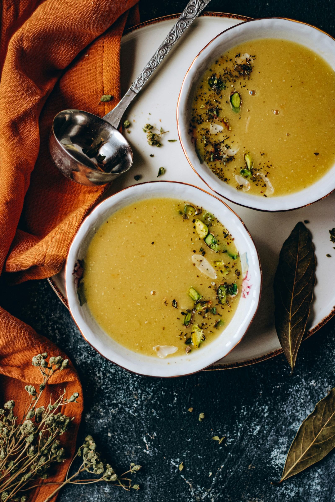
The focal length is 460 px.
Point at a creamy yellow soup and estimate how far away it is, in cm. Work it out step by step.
Pixel: (162, 276)
Edges: (84, 257), (239, 296)
Size in pixels = √((239 - 84)² + (296 - 257)²) = 160 px
Actual size ≈ 10.6 cm
Distance = focal length · actual size / size in pixels = 460 · 10.6 / 160 = 30.5 cm
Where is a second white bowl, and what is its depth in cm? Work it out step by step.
Pixel: (207, 350)
Edges: (159, 181), (174, 375)
Size in pixels = √((174 - 159)² + (375 - 181)²) = 195 px
Actual size ≈ 12.7 cm
Distance = focal length · actual size / size in pixels = 460 · 12.7 / 195 = 30.0 cm
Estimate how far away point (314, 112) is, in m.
0.300
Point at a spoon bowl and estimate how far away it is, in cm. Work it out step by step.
Pixel: (88, 148)
Edges: (52, 125), (124, 171)
Size in pixels = √((124 - 52)² + (171 - 125)²) = 85 px
Actual size ≈ 5.9 cm
Distance = focal length · actual size / size in pixels = 460 · 5.9 / 85 = 31.9 cm
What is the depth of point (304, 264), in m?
0.316
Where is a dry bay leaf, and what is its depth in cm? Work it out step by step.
Pixel: (294, 290)
Edges: (291, 370), (300, 221)
Size in pixels = √((300 - 291)² + (370 - 221)²) = 149 px
Actual size ≈ 10.3 cm
Distance = focal length · actual size / size in pixels = 460 · 10.3 / 149 = 31.8 cm
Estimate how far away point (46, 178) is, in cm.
31.9
